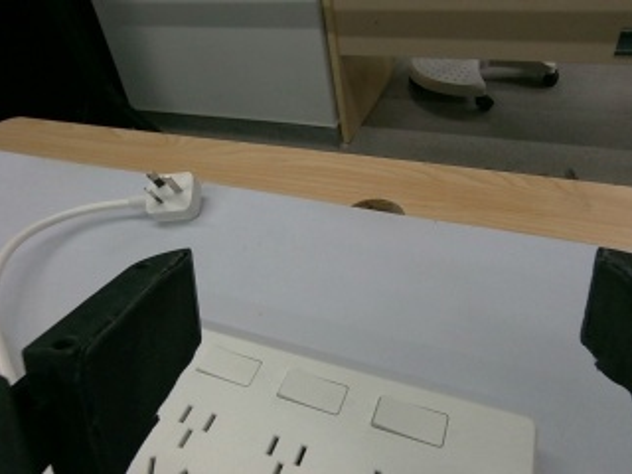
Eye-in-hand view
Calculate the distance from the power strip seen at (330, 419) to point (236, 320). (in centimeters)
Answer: 9.9
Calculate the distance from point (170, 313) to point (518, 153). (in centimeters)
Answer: 150.4
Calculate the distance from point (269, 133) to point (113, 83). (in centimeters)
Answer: 57.7
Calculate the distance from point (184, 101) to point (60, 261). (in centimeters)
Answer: 142.6
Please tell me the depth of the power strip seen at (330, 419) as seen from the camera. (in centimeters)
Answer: 17.8
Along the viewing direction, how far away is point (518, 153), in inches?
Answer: 54.3
